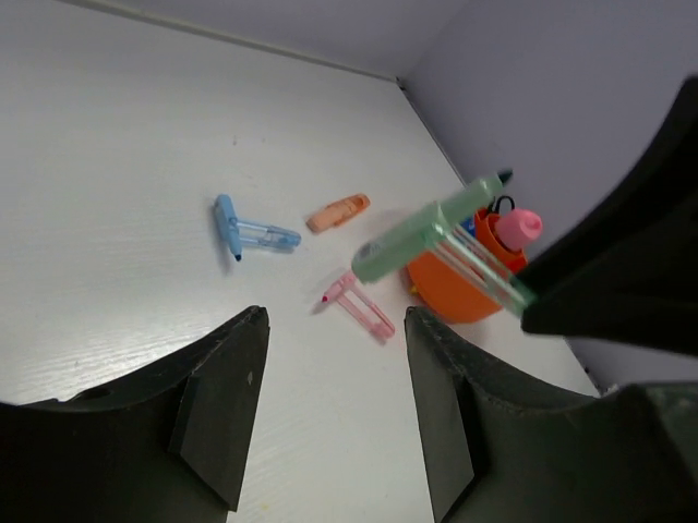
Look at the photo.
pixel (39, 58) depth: 406 mm
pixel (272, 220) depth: 468 mm
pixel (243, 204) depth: 455 mm
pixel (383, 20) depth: 756 mm
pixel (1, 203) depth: 317 mm
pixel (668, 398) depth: 34 mm
